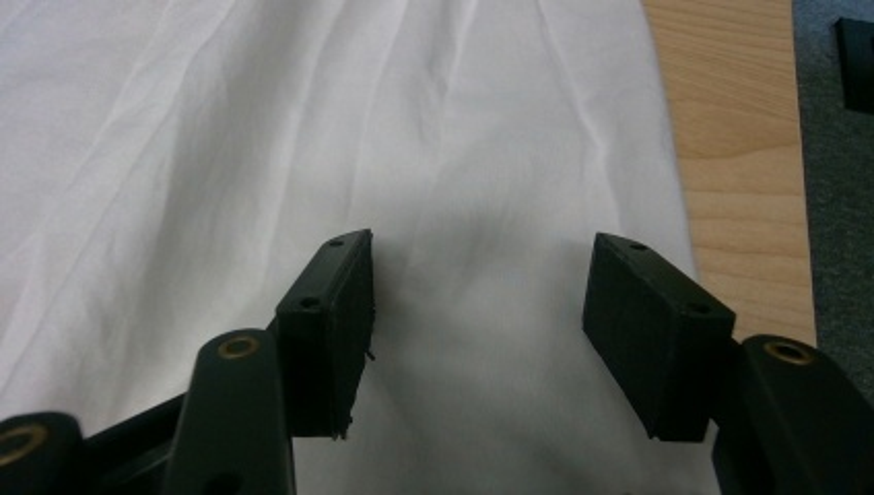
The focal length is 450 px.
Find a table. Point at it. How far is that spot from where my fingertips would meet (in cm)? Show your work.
Where the fingertips would meet: at (471, 273), depth ≈ 11.2 cm
Table: at (736, 145), depth ≈ 13.8 cm
Ahead = object depth - fingertip depth = 13.8 - 11.2 = 2.6 cm
Right of the fingertips ≈ 8.4 cm
Down from the fingertips ≈ -3.8 cm
Distance = sqrt(ahead^2 + right^2 + down^2) = sqrt(2.6^2 + 8.4^2 + (-3.8)^2) = 9.6 cm
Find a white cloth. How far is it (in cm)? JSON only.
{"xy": [310, 133], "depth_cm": 14.2}
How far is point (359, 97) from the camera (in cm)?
14.6
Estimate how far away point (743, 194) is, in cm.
13.0
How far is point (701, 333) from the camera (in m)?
0.067
